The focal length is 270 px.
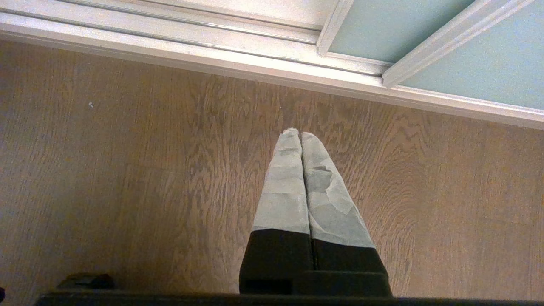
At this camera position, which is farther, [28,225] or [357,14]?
[28,225]

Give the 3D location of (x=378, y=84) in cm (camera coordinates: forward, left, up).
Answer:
(55.5, -21.5, 14.1)

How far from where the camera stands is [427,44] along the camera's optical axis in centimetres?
38.6

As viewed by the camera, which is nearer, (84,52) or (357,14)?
(357,14)

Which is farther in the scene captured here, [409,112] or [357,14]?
[409,112]

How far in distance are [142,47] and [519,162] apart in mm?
895

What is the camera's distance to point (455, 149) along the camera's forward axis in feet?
2.095

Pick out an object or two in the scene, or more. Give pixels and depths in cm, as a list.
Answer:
- floor track (170, 32): 54.0 cm

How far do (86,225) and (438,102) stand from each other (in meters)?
0.802

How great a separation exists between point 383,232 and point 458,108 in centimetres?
32.7

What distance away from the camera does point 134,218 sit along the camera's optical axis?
600 millimetres

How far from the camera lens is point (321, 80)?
562 mm

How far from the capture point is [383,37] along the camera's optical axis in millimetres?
441

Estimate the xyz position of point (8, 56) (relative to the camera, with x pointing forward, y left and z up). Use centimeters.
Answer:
(59.4, 58.8, 21.4)

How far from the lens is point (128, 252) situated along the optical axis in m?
0.597

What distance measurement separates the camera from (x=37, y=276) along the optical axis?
0.586m

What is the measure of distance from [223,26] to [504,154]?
0.711 metres

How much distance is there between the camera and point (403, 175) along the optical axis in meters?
0.633
